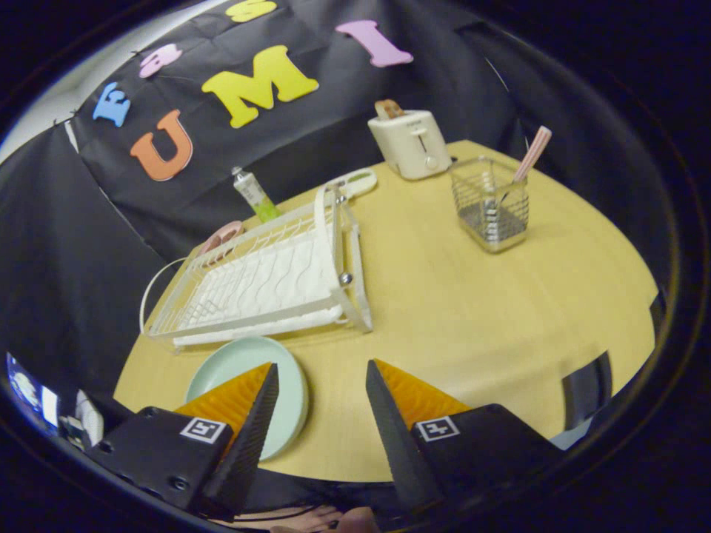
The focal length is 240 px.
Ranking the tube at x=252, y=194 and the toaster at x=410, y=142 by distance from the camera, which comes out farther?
The tube
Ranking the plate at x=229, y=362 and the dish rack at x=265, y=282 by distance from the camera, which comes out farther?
The dish rack
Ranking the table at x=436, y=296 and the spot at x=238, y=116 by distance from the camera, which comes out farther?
The spot at x=238, y=116
